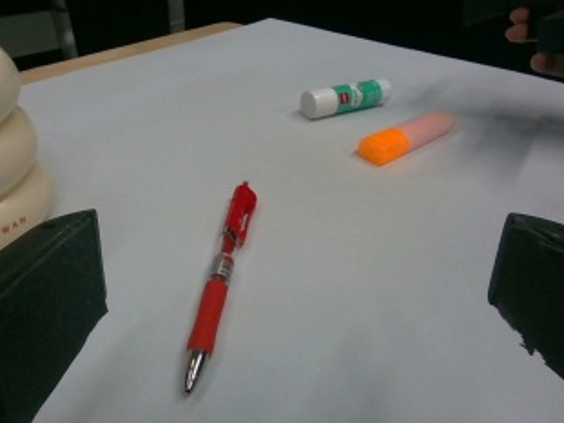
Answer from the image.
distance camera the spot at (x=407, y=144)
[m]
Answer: Approx. 0.326 m
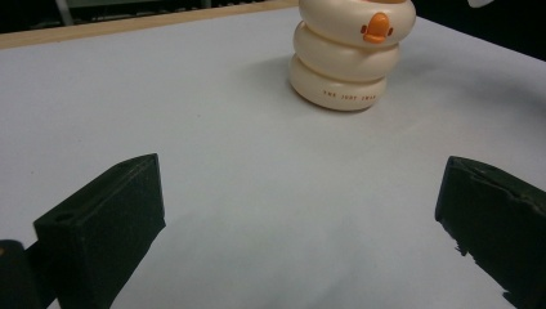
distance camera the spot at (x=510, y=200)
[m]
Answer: Approx. 0.063 m
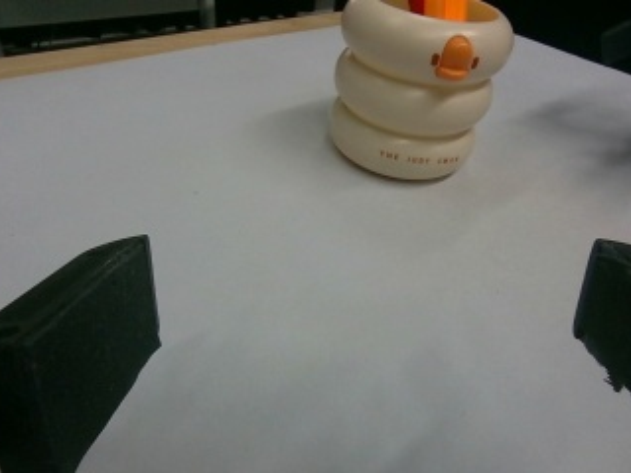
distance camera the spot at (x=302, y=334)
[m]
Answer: Approx. 0.188 m
